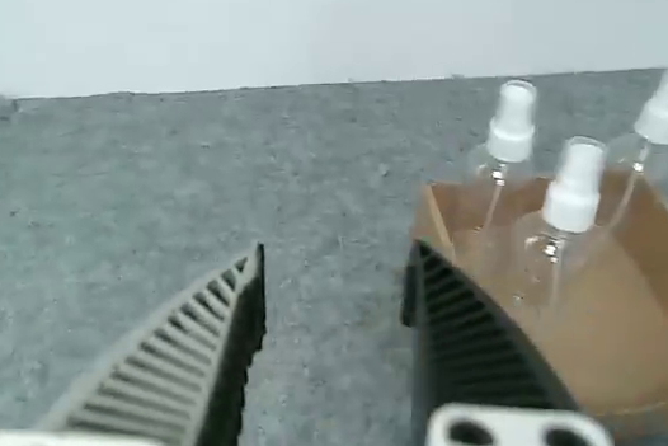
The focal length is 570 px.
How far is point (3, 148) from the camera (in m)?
0.44
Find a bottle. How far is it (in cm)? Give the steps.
Pixel: (554, 235)
Opposite edges: (535, 212), (591, 247)
Span in the image = √((591 - 535)² + (247 - 212)²) = 66 px
Real span ≈ 3.4 cm
Distance = focal length × real span / span in the image = 570 × 3.4 / 66 = 29.4 cm
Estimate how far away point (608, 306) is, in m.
0.37
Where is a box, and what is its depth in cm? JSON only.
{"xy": [639, 342], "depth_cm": 35.4}
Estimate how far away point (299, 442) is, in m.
0.30
